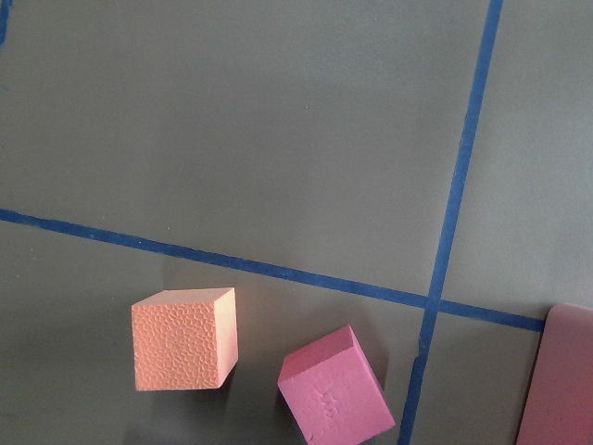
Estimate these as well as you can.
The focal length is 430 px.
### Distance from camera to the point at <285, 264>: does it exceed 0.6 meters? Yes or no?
No

